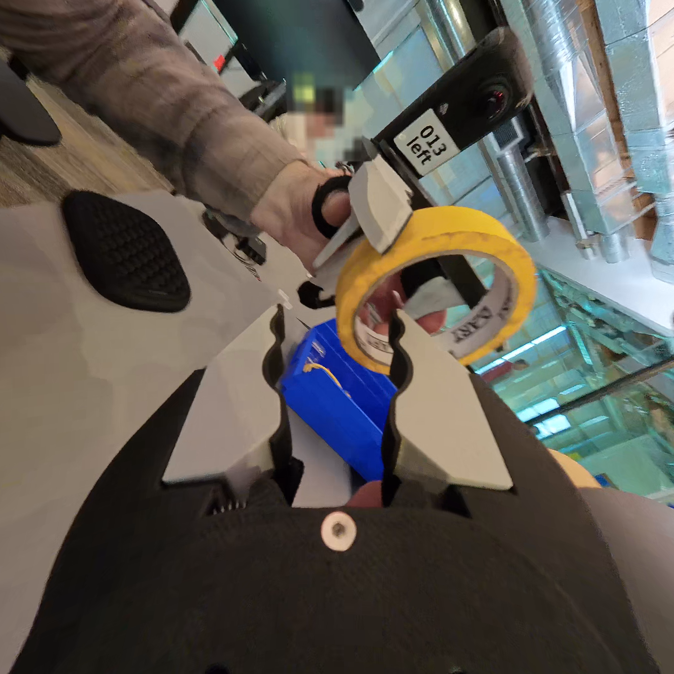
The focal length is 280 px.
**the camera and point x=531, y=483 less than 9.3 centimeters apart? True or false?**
True.

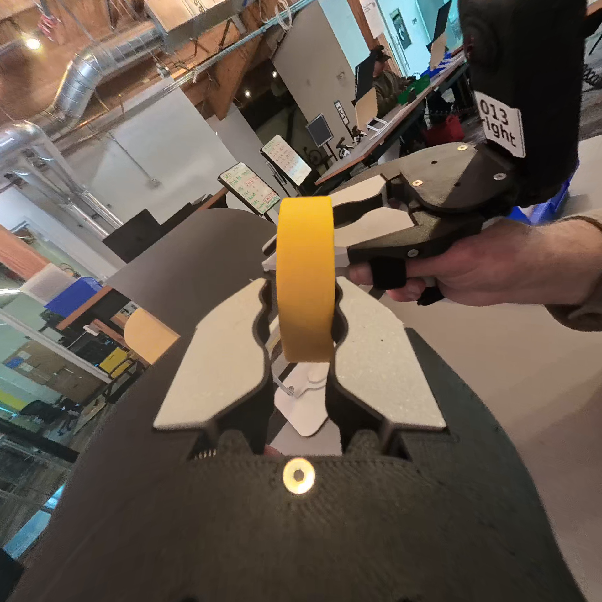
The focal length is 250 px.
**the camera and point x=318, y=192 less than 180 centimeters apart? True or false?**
False.

